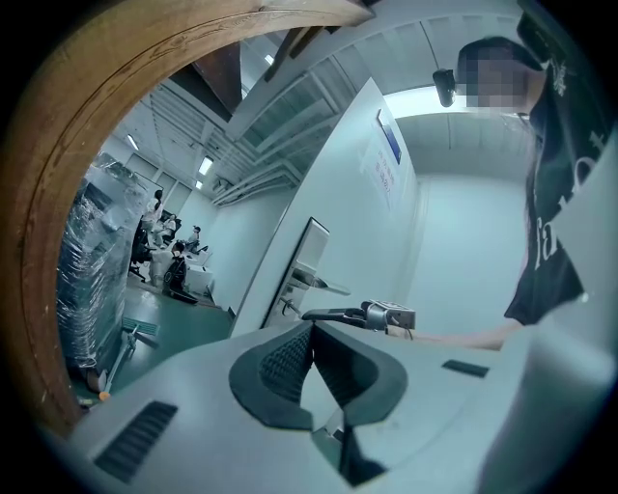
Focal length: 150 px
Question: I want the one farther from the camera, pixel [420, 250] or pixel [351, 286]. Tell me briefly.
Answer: Comparing how far pixel [420, 250] and pixel [351, 286] are from the camera, the farther is pixel [420, 250].

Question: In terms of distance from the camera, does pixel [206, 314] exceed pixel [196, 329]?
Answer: yes

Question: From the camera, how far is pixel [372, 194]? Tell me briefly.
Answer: Seen from the camera, pixel [372, 194] lies at a depth of 50.5 cm.

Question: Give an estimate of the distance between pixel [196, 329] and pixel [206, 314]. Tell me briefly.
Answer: Between pixel [196, 329] and pixel [206, 314], the distance is 49.5 cm.

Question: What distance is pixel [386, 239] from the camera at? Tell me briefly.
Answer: Seen from the camera, pixel [386, 239] lies at a depth of 62.8 cm.

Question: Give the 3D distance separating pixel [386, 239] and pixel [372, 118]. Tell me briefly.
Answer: From pixel [386, 239] to pixel [372, 118] it is 55.0 cm.

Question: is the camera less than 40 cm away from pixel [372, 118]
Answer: no

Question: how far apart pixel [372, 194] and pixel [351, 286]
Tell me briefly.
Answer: Pixel [372, 194] and pixel [351, 286] sit about 34.4 cm from each other.

